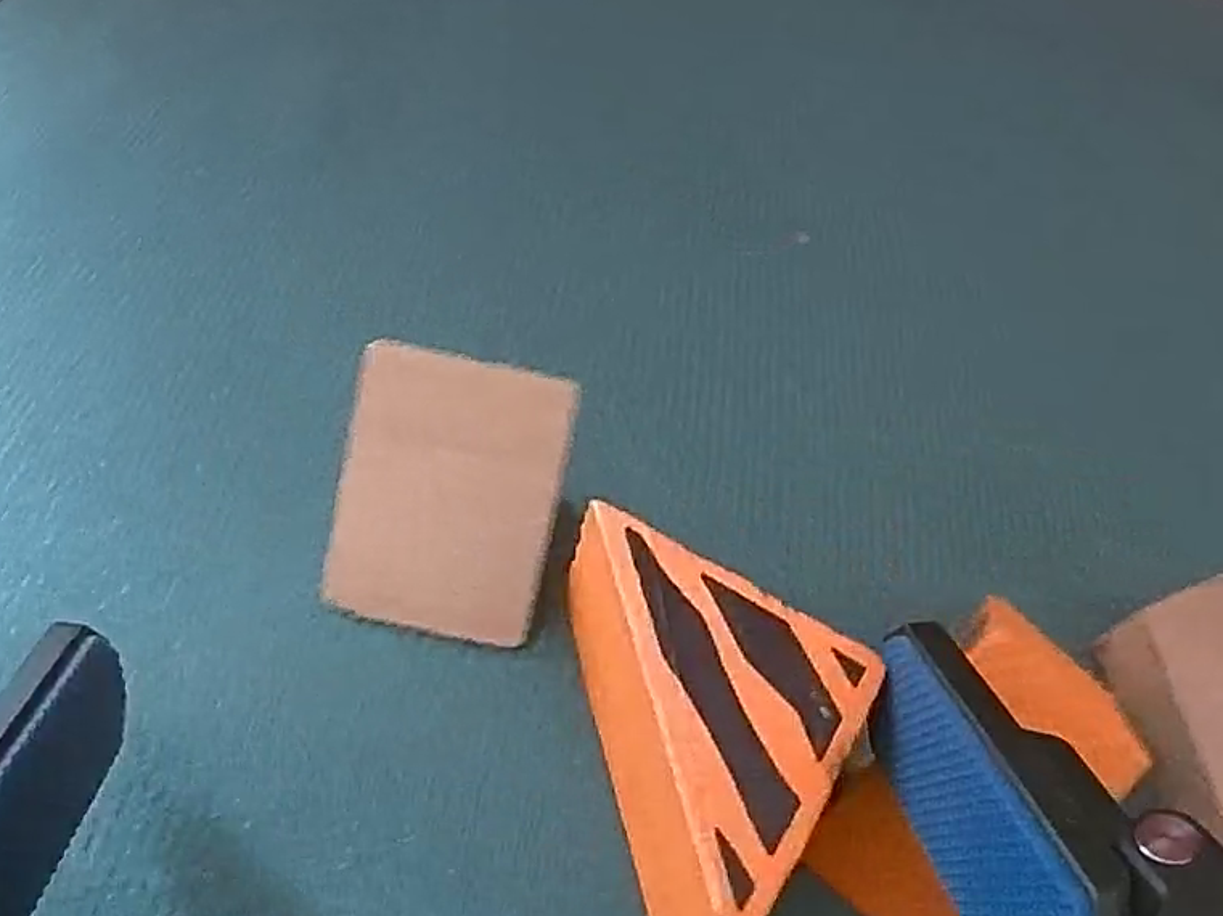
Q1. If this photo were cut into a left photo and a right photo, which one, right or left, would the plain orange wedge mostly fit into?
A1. Right

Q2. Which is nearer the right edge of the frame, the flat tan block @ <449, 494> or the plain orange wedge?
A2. The plain orange wedge

